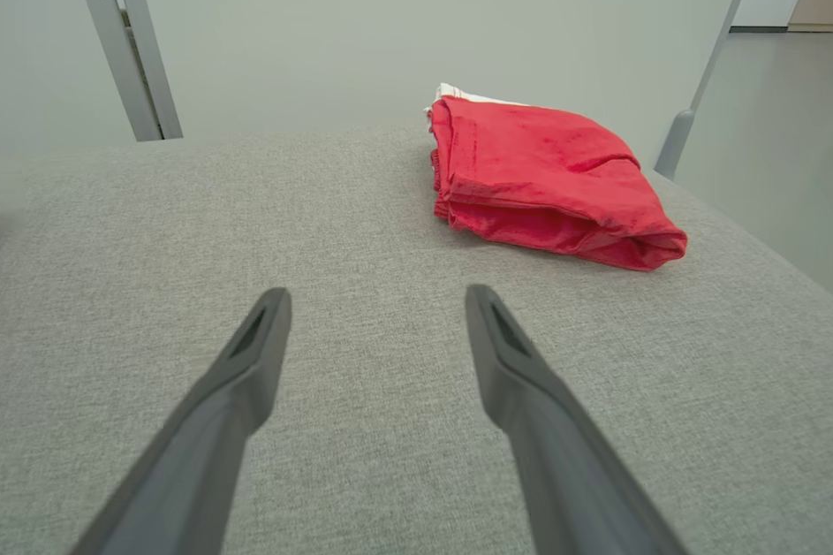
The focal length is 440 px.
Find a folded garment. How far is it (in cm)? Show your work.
Location: (548, 178)
Endpoints: (431, 154), (662, 206)
Size in the image = √((662 - 431)² + (206 - 154)²) = 237 px
Actual size ≈ 13.9 cm
Distance from the camera = focal length · actual size / size in the image = 440 · 13.9 / 237 = 25.8 cm
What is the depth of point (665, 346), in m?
0.217
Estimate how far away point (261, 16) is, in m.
0.646
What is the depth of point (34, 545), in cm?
15.3
